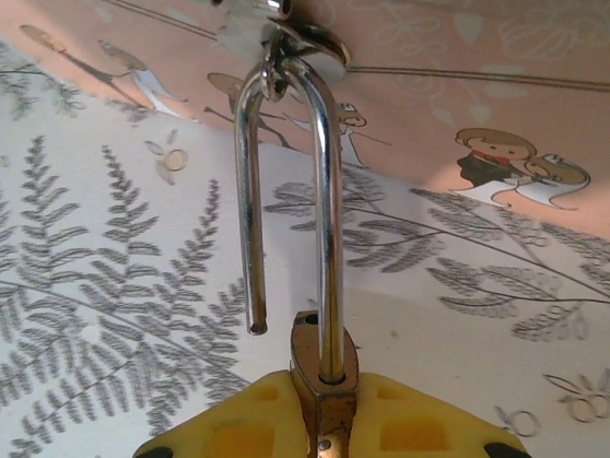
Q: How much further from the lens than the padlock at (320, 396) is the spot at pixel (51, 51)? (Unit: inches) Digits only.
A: 2.1
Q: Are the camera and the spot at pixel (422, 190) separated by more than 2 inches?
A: yes
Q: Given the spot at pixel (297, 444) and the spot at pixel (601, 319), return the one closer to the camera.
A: spot at pixel (297, 444)
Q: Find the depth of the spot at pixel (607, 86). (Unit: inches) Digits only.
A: 2.2
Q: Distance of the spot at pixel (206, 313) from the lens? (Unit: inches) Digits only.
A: 4.8
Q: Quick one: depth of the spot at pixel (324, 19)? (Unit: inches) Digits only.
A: 2.5
